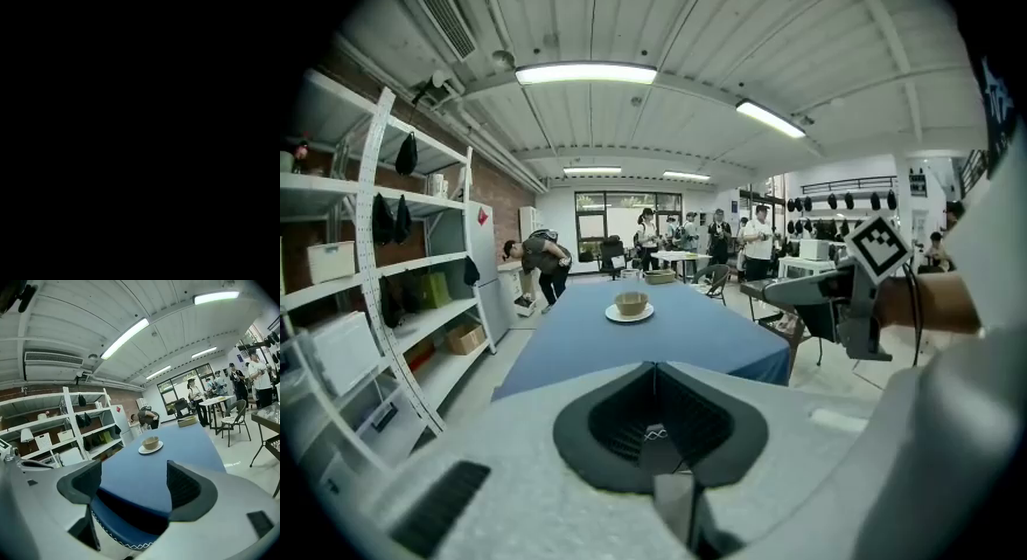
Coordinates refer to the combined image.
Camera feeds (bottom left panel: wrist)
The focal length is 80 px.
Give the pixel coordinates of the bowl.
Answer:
(150, 441)

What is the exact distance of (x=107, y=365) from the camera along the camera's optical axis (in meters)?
2.303

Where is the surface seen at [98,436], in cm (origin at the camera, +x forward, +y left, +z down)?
(211.7, 115.4, 45.7)

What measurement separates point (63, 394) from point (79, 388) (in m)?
1.098

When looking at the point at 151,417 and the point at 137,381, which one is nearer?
the point at 151,417

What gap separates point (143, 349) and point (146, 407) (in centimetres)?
189.2

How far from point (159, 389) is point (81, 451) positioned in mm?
5300

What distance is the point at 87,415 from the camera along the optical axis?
1.395 meters

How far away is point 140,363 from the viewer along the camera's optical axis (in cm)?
288.0

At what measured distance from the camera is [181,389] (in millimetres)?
4661

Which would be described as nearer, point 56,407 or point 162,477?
point 162,477

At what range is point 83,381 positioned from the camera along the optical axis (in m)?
1.985

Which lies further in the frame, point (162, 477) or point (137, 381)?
point (137, 381)

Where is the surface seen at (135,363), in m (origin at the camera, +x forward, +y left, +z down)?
(2.783, 0.119, -2.154)

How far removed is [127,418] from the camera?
3.530m

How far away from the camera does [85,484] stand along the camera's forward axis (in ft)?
0.184

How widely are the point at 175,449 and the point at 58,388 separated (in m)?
2.666

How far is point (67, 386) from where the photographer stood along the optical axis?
1.699m
